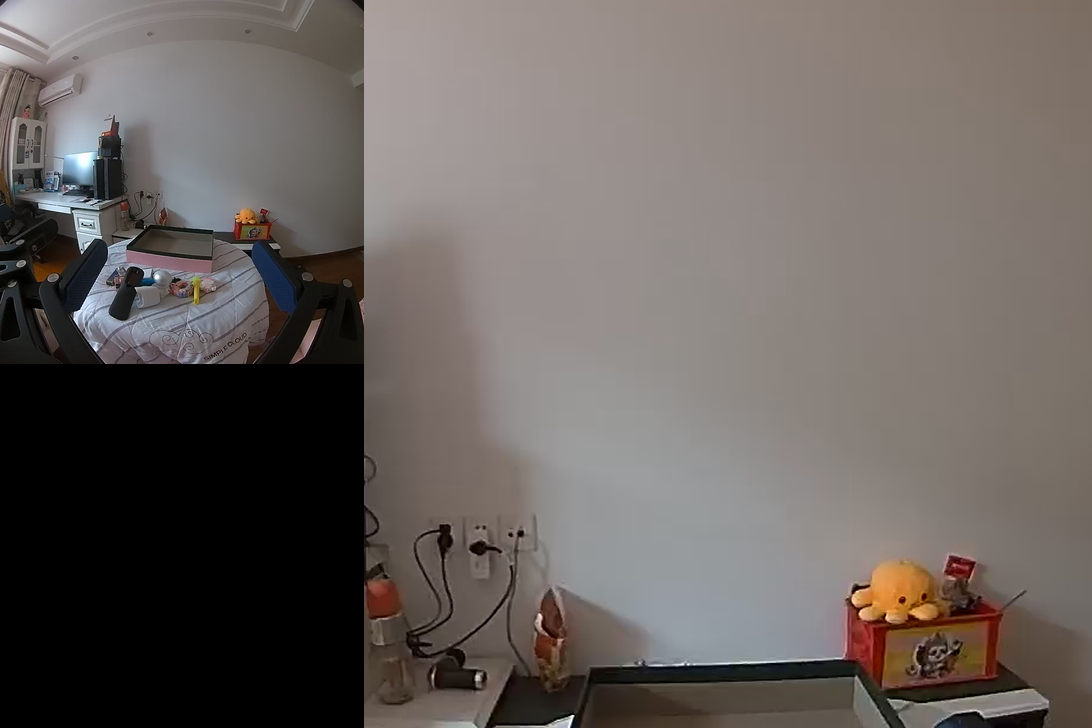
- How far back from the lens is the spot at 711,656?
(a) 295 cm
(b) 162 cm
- (b) 162 cm
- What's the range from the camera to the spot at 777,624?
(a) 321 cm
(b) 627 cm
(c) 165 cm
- (c) 165 cm
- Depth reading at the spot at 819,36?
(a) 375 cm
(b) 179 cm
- (b) 179 cm
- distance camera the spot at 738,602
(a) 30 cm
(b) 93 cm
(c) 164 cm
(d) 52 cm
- (c) 164 cm
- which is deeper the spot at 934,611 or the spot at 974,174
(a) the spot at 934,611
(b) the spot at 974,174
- (b) the spot at 974,174
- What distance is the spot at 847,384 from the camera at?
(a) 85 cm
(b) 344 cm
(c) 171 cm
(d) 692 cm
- (c) 171 cm
